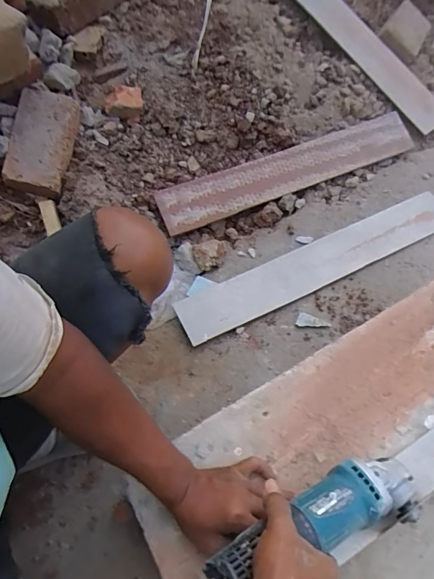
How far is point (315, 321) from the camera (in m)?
0.72
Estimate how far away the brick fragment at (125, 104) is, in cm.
84.8
